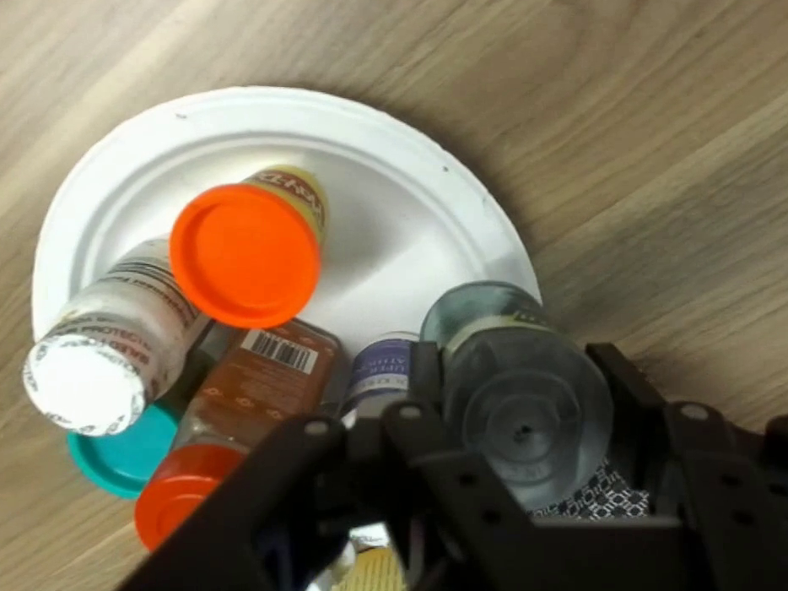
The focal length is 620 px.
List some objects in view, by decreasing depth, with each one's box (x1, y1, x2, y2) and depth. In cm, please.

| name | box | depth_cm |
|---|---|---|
| teal lidded container | [67, 350, 213, 499] | 25.7 |
| white paper plate | [32, 87, 540, 355] | 25.5 |
| purple label bottle | [340, 332, 418, 426] | 24.8 |
| orange-lidded small container | [170, 165, 328, 328] | 21.2 |
| white bottle | [22, 239, 209, 436] | 19.7 |

